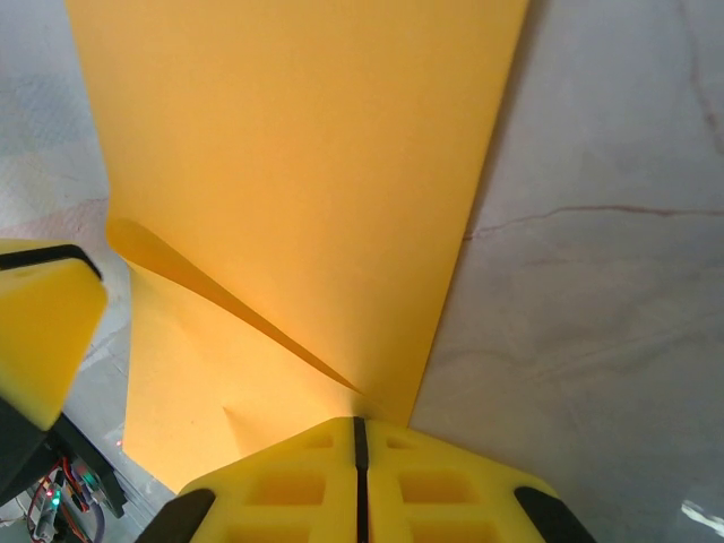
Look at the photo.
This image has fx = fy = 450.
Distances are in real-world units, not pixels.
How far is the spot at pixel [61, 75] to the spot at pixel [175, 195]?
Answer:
0.045 m
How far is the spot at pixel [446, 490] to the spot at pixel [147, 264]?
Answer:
0.092 m
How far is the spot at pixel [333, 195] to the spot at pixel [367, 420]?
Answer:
0.045 m
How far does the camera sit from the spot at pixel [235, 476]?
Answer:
0.066 m
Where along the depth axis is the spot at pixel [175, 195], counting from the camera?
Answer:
0.098 m
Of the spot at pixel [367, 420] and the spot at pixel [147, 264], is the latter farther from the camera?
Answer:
Yes
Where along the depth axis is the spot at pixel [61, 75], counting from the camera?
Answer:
0.106 m
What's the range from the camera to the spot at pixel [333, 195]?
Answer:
0.069 m
